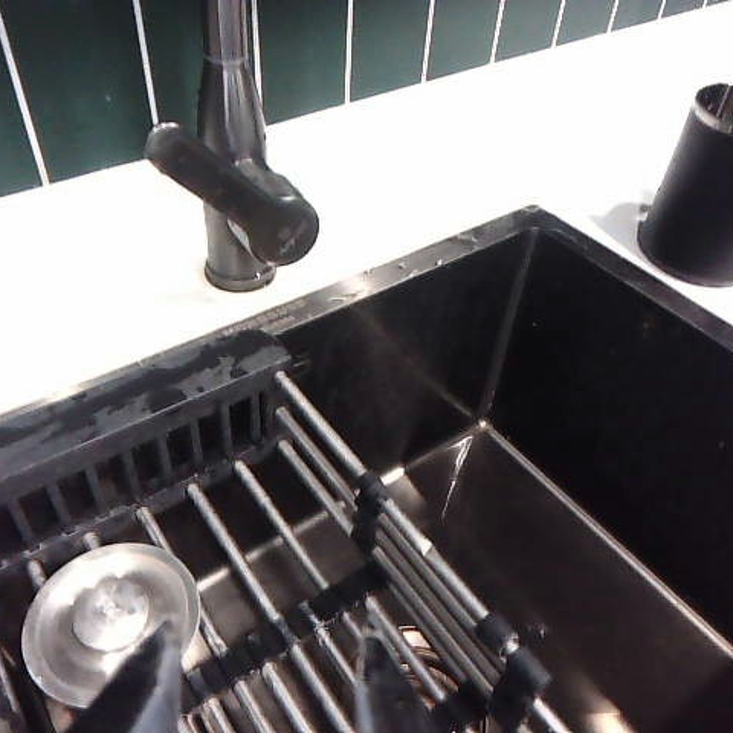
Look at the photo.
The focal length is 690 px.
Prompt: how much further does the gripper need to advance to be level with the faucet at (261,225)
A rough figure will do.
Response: 29 cm

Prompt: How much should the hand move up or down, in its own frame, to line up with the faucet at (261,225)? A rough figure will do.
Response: 3 cm down

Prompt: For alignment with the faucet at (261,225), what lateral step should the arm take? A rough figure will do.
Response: 3 cm left

